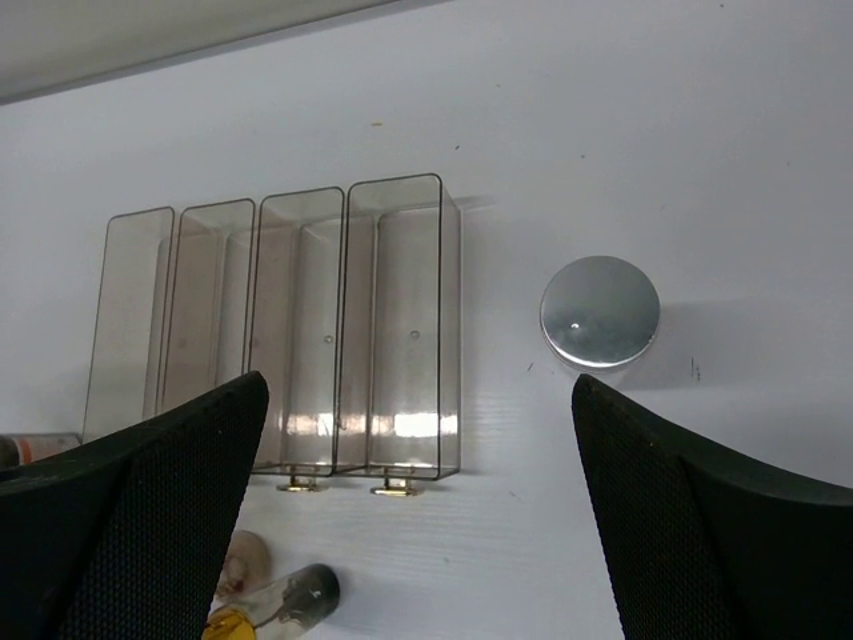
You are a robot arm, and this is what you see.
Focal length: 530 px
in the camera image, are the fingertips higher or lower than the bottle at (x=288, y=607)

Higher.

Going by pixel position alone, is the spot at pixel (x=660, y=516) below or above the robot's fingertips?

Below.

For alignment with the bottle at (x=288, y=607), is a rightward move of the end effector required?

No.

